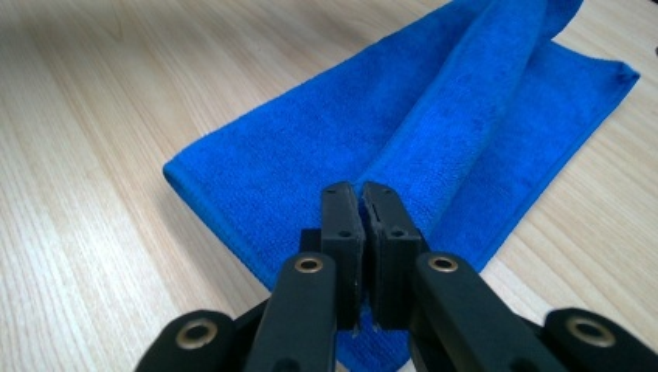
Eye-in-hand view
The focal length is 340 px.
How far away from the viewer does pixel 607,237 sit, in centimetres? Answer: ~18.4 centimeters.
Work out whether pixel 615,261 or pixel 533,143 is the more distant one. Answer: Pixel 533,143.
Length of the straight line joining pixel 615,261 and pixel 207,24, in centimetres? Answer: ~28.5 centimeters.
Estimate the distance from the camera to pixel 207,24. Answer in centimetres. Answer: ~23.1 centimeters.
